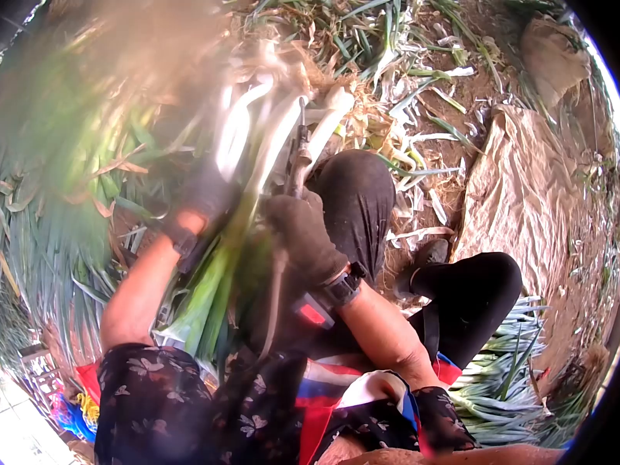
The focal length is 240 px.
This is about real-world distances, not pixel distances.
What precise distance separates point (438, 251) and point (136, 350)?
33.20 inches

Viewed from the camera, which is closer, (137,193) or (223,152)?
(223,152)

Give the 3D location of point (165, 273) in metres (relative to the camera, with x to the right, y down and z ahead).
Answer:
(-0.197, 0.058, 0.281)

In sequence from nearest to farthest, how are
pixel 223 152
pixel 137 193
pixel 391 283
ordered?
pixel 223 152, pixel 137 193, pixel 391 283

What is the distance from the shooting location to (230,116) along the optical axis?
14.66 inches

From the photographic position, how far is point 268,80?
14.84 inches

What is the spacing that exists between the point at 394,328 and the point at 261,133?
397mm

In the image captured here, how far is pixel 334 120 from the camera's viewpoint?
0.40 metres

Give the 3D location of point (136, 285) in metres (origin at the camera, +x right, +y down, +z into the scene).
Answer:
(-0.215, 0.069, 0.236)

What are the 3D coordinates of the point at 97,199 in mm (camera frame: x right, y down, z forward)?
(-418, -63, 327)

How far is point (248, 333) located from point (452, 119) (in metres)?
0.99

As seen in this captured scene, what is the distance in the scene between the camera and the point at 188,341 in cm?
30.7

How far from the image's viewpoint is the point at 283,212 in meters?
0.27

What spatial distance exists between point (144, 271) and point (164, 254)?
0.120 feet

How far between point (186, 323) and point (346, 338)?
0.767 feet

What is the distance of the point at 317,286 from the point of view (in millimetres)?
291

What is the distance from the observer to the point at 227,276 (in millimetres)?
358

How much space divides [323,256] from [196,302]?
0.19 metres

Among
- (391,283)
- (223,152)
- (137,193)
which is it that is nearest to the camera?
(223,152)

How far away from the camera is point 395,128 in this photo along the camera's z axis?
0.74 m

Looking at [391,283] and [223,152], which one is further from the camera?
[391,283]

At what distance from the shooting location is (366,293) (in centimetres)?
29.8
